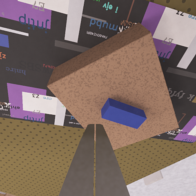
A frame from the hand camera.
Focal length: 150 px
Along the camera's viewing axis, the box at column 119, row 80 is 21.1cm out.
Looking at point column 33, row 165 and point column 188, row 16, the camera sits closer to point column 188, row 16.
Comparing how far the block at column 122, row 113 and point column 179, row 177 are from the camera, the farther is point column 179, row 177.
Looking at point column 141, row 120 and point column 195, row 78, the camera sits closer to point column 141, row 120.
